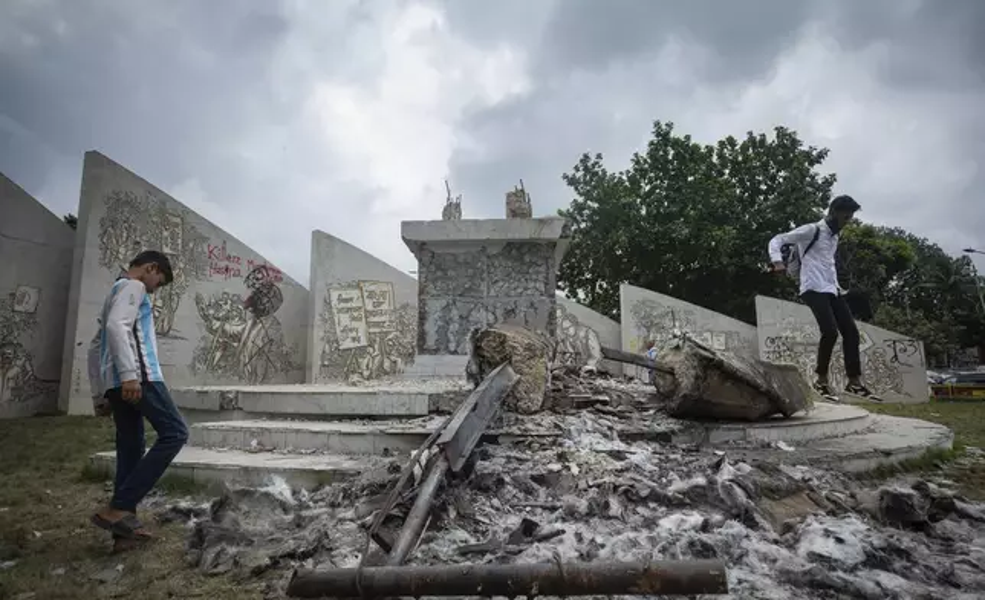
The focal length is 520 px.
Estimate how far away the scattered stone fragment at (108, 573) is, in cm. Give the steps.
Opposite edges: (91, 577), (124, 565)
True size ≈ 16.5 cm
Size in pixels = √((124 - 91)² + (577 - 565)²) = 35 px
Distance from the camera = focal length × true size / size in pixels = 520 × 16.5 / 35 = 245.1 cm
